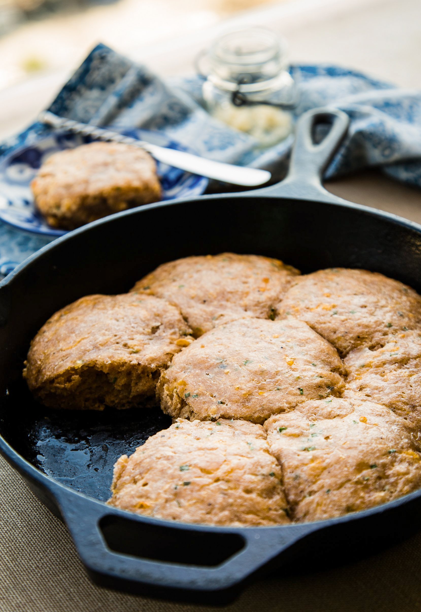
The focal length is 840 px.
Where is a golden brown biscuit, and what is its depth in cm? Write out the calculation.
Position in the image: (250, 372)
Edges: (158, 389), (338, 355)
Apparent size = sqrt((338 - 158)^2 + (389 - 355)^2) = 183 px
Real size: about 8.5 cm
Depth = focal length * real size / apparent size = 840 * 8.5 / 183 = 39.0 cm
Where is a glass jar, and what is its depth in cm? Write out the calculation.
Position in the image: (250, 84)
Edges: (234, 32), (270, 145)
Apparent size = sqrt((270 - 234)^2 + (145 - 32)^2) = 119 px
Real size: about 8.6 cm
Depth = focal length * real size / apparent size = 840 * 8.6 / 119 = 60.7 cm
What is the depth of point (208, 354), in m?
0.398
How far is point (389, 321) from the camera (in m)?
0.418
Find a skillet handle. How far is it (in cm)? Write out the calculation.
Position in the image: (172, 540)
Edges: (71, 536), (316, 529)
Apparent size = sqrt((316 - 71)^2 + (536 - 529)^2) = 245 px
Real size: about 8.8 cm
Depth = focal length * real size / apparent size = 840 * 8.8 / 245 = 30.2 cm
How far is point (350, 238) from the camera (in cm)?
45.9
